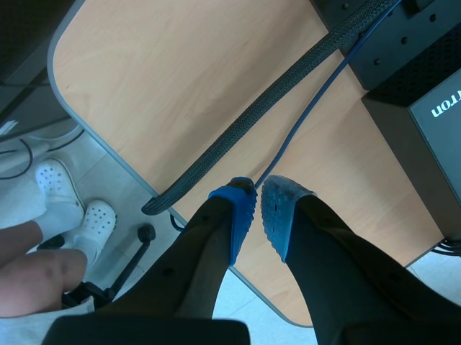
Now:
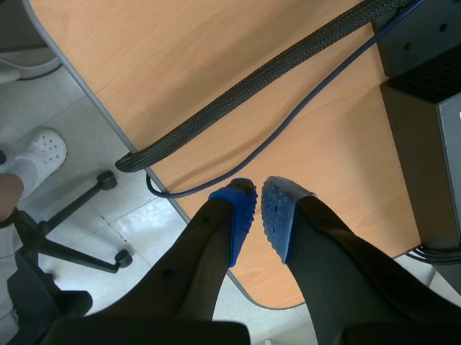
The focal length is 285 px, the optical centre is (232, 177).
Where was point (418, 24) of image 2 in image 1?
[380, 42]
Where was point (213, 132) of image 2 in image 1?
[221, 167]
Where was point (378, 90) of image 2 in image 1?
[361, 103]
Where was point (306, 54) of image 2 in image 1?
[287, 87]
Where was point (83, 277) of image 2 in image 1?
hidden
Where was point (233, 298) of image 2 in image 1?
[278, 329]
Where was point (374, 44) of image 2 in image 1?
[347, 65]
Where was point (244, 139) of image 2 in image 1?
[250, 167]
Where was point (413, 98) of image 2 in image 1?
[389, 105]
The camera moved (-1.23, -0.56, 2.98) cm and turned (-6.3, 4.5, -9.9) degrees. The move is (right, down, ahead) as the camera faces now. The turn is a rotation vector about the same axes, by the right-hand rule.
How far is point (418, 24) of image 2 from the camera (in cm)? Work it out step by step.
Same point in image 1: (380, 42)
Lens distortion: small
Corrected for the turn = (380, 42) rotated by (6.3, -4.5, 9.9) degrees = (383, 35)
Shift in x = 383 - 418 = -35 px
Pixels from centre = 383 - 232 = 151 px
Depth = (focal length * move right - pixels from centre * move ahead) / shift = (285 * (-1.23) - 151 * 2.98) / (-35) = (-350.55 - 449.98) / (-35) = -800.53 / (-35) = 22.9 cm
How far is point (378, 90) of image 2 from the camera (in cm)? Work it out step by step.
Same point in image 1: (361, 103)
Lens distortion: small
Corrected for the turn = (361, 103) rotated by (6.3, -4.5, 9.9) degrees = (352, 93)
Shift in x = 352 - 378 = -26 px
Pixels from centre = 352 - 232 = 120 px
Depth = (focal length * move right - pixels from centre * move ahead) / shift = (285 * (-1.23) - 120 * 2.98) / (-26) = (-350.55 - 357.6) / (-26) = -708.15 / (-26) = 27.2 cm
